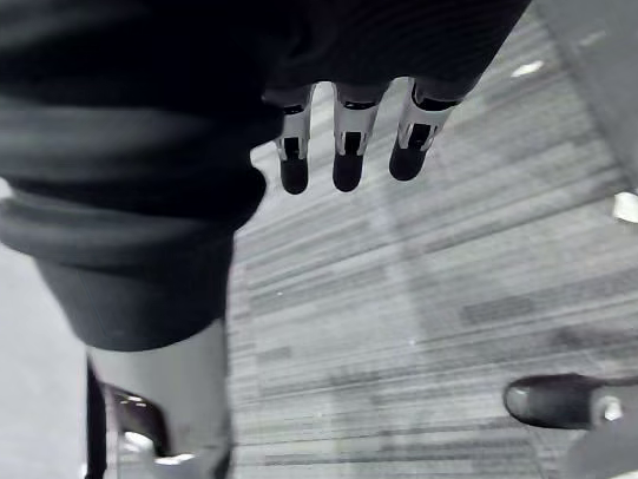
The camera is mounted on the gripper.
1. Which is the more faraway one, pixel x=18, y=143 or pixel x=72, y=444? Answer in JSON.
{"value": "pixel x=72, y=444"}
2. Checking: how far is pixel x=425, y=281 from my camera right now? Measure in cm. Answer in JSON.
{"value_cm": 64.4}
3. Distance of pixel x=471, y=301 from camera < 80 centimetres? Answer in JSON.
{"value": true}
